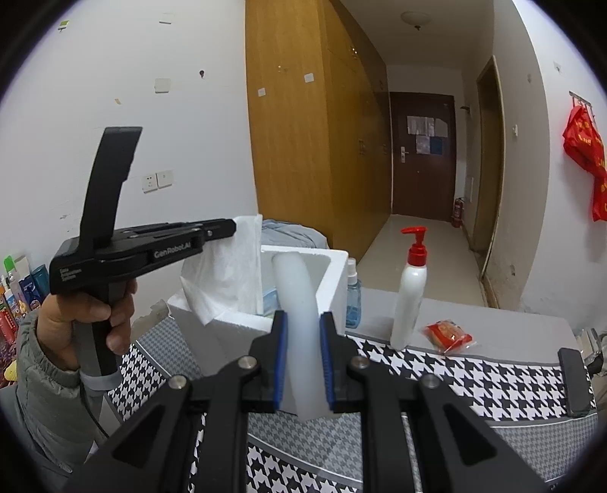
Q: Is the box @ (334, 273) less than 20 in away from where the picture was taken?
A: yes
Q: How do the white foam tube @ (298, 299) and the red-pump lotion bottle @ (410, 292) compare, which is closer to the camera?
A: white foam tube
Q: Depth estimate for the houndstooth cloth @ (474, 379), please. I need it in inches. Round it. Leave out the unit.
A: 10
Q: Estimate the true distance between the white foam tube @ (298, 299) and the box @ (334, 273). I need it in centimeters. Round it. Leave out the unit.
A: 15
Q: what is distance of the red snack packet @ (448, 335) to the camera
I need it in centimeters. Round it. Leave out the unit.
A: 32
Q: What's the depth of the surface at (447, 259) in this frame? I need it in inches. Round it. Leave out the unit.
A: 84
